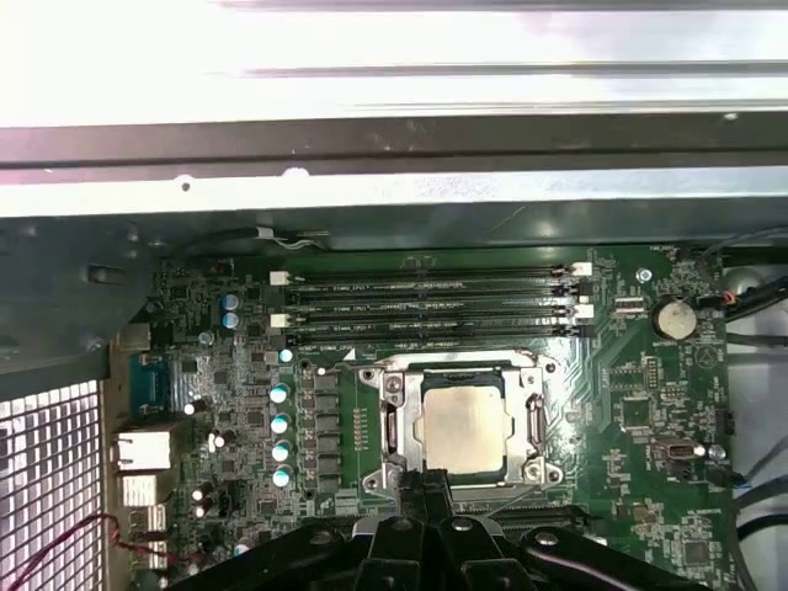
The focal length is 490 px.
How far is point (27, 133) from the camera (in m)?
0.100
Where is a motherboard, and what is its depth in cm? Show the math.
Location: (557, 376)
Edges: (136, 417), (730, 417)
Size in the image = 730 - 136 = 594 px
Real size ~ 30.2 cm
Distance from the camera = focal length * real size / size in the image = 490 * 30.2 / 594 = 24.9 cm
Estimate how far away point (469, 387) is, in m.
0.243
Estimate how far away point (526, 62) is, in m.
0.268
